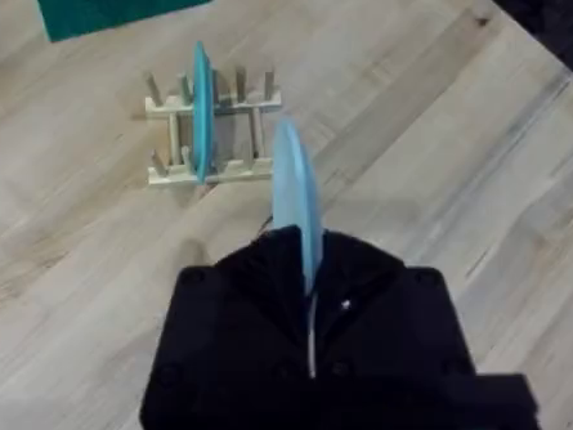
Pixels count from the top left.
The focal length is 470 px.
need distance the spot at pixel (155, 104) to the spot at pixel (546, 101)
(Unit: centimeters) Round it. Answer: 40 cm
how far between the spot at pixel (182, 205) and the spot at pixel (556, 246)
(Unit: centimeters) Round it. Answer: 37 cm
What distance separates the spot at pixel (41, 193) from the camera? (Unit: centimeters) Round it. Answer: 43 cm
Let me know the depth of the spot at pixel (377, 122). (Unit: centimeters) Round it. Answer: 47 cm
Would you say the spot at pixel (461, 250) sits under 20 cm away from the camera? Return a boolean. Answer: False
